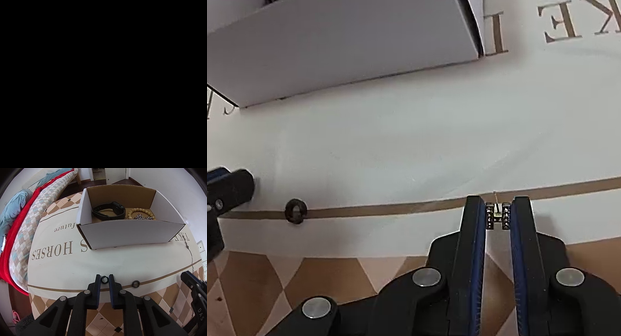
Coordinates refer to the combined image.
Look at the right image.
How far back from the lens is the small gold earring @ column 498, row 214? 13.9 centimeters
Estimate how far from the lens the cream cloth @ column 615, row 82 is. 13.9 centimeters
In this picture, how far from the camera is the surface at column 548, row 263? 8.3 centimeters
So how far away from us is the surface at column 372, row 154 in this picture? 17.6 centimeters
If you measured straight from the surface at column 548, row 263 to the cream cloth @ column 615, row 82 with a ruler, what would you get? 10.2 centimeters
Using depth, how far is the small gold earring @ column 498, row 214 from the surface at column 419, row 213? 3.6 centimeters
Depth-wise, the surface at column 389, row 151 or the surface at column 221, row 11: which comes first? The surface at column 389, row 151
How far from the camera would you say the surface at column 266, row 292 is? 17.7 centimeters
